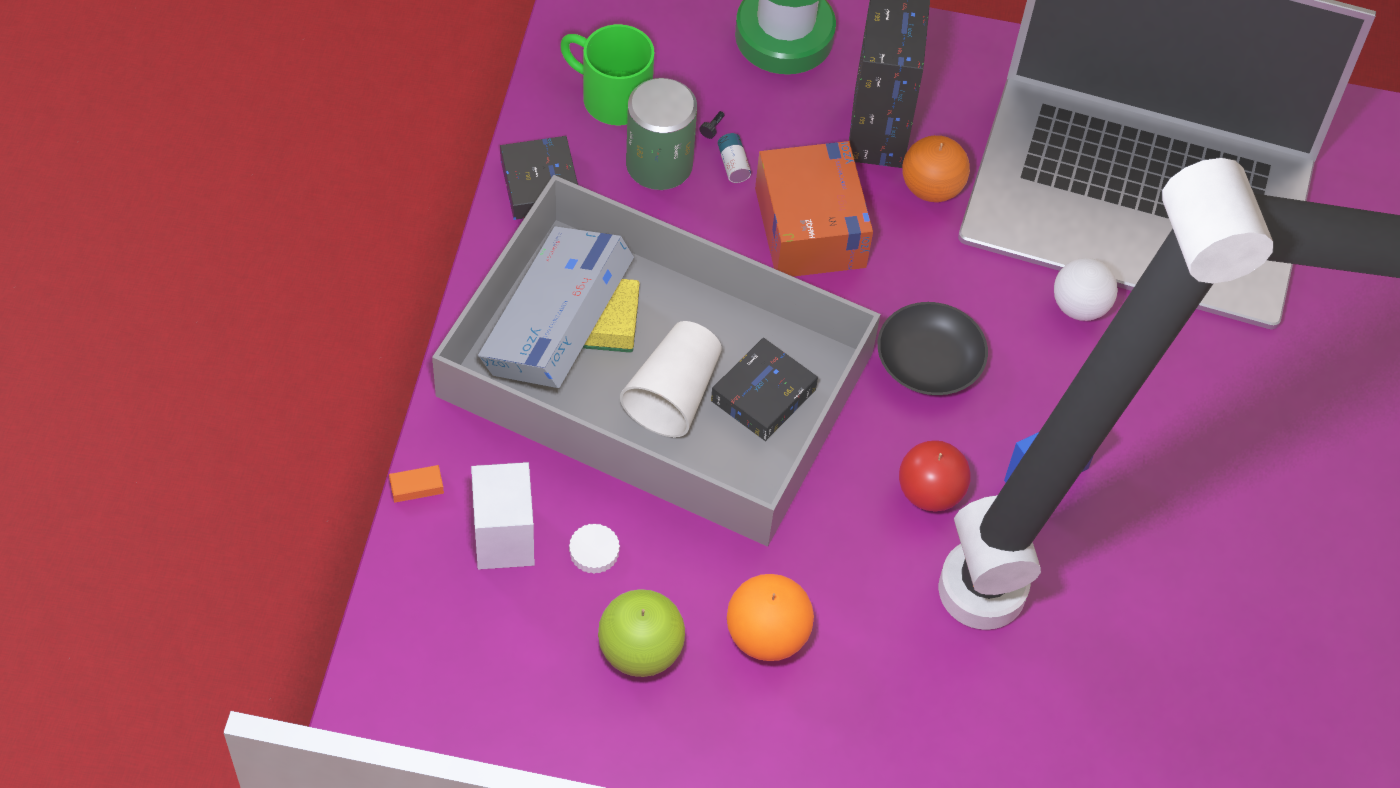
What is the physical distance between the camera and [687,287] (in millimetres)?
2485

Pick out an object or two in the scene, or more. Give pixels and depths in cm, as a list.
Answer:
- box (503, 515): 223.4 cm

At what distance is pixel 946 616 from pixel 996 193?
1.707 ft

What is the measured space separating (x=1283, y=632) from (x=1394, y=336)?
0.394 meters

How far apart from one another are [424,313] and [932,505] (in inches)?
45.29

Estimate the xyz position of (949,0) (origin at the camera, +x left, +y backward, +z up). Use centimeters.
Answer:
(-38.8, -361.9, 61.3)

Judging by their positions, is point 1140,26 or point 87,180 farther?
point 87,180

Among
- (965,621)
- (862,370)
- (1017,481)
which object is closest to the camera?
(1017,481)

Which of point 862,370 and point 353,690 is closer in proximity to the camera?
point 353,690

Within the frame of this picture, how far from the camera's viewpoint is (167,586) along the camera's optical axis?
3022mm

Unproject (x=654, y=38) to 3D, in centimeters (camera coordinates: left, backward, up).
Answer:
(5.2, -266.9, 40.8)

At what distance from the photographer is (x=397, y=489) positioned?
2323mm

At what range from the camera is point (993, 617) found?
226.4 cm

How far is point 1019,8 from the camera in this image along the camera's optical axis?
361.7cm

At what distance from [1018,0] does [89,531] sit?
5.334 feet

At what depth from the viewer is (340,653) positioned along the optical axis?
2.244m

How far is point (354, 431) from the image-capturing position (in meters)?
3.158

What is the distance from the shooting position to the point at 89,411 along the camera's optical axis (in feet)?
10.350
